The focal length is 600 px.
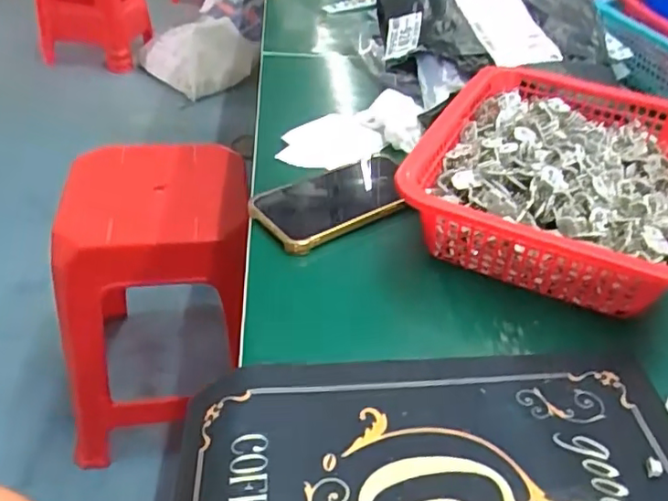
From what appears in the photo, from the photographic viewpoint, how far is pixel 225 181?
1.039 metres

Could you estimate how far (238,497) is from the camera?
11.97 inches

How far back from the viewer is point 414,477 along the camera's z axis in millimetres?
316

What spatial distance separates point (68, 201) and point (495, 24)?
0.765 metres

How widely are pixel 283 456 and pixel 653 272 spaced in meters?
0.250

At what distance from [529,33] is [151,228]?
0.707 metres

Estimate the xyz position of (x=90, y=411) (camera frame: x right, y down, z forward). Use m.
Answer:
(-0.420, 0.279, 1.052)

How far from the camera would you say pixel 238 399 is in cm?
35.3

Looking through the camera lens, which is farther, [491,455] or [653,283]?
[653,283]

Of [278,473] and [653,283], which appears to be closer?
[278,473]

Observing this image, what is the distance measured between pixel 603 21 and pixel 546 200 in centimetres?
40.7

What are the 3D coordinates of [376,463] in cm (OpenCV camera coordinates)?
(2.3, 11.5, 32.2)

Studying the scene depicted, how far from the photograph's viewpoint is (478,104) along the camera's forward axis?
1.792ft

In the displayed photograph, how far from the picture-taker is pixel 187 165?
1049 millimetres

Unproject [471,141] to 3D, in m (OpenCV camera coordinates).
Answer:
(0.119, -0.094, 0.508)

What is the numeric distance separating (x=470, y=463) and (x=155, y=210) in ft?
2.754

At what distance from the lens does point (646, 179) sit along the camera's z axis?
0.477 metres

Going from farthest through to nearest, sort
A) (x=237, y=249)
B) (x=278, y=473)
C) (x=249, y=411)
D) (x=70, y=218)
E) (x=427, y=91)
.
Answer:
(x=70, y=218), (x=237, y=249), (x=427, y=91), (x=249, y=411), (x=278, y=473)

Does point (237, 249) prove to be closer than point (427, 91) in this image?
No

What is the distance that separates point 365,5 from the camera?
922 mm

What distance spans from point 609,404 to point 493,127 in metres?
0.265

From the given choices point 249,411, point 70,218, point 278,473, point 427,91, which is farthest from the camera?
point 70,218

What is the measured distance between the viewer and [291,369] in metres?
0.362
